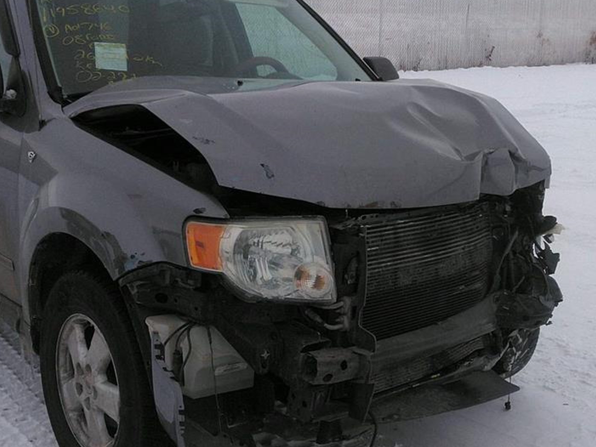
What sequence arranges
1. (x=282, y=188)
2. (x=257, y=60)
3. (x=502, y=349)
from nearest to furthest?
(x=282, y=188), (x=502, y=349), (x=257, y=60)

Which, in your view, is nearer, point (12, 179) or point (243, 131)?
point (243, 131)

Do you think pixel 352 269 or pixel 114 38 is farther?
pixel 114 38

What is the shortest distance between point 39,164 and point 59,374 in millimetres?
830

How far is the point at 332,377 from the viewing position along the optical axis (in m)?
2.95

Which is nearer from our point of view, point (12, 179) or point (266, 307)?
point (266, 307)

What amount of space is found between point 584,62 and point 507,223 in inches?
1033

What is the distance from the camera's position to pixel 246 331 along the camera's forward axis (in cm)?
304

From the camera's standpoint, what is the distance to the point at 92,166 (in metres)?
3.43

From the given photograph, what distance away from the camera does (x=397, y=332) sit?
3.32 meters

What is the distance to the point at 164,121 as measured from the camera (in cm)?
325

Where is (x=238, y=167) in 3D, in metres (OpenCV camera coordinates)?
(-0.19, -0.18, 3.03)

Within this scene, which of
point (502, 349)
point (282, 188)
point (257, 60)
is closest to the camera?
point (282, 188)

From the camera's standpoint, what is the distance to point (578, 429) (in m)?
4.13

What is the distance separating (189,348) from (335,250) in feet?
1.87

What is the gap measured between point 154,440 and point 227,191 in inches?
36.4

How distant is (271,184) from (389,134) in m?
0.55

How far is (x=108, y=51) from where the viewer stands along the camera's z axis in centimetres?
413

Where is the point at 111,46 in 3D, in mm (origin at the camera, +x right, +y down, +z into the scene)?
(-810, -764, 4153)

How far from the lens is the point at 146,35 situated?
4.27 metres

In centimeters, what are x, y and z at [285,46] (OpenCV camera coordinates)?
(-6, -87, 473)

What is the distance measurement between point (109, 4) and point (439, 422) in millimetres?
2389

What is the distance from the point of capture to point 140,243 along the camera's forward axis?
3137 mm
